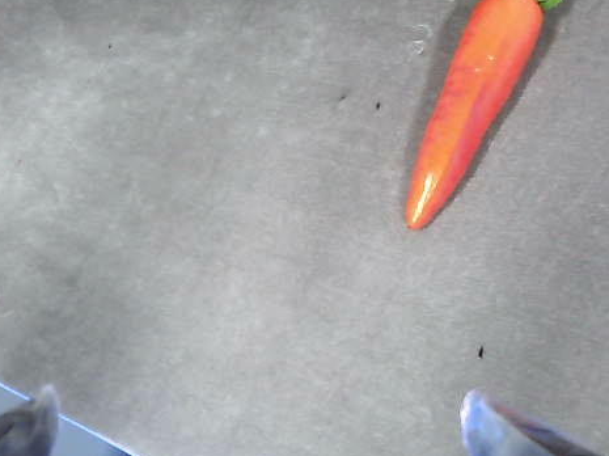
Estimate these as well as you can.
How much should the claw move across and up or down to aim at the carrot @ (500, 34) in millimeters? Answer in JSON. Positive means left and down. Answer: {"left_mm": -128, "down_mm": -87}
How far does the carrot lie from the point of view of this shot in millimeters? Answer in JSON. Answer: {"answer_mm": 321}
